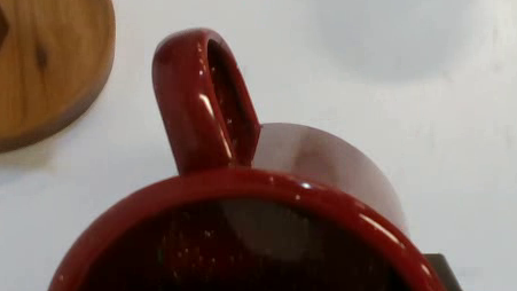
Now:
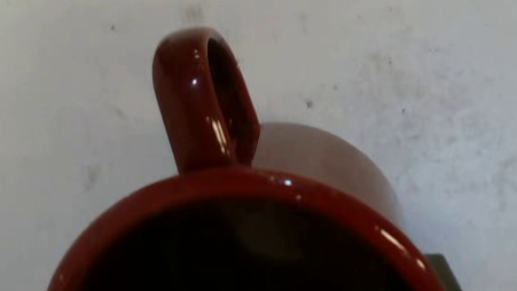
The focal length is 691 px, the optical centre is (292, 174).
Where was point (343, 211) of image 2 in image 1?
moved
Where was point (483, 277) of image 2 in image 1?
out of view
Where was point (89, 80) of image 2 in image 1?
out of view
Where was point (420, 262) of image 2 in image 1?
on the gripper
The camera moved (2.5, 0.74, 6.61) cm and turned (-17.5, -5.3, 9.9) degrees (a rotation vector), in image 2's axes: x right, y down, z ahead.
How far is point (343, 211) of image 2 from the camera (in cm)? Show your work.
In image 1: it moved, so can't triangulate
Depth by eye ≈ 13.1 cm
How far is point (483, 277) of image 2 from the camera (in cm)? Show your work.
In image 1: out of view, so can't triangulate
Depth by eye ≈ 24.5 cm
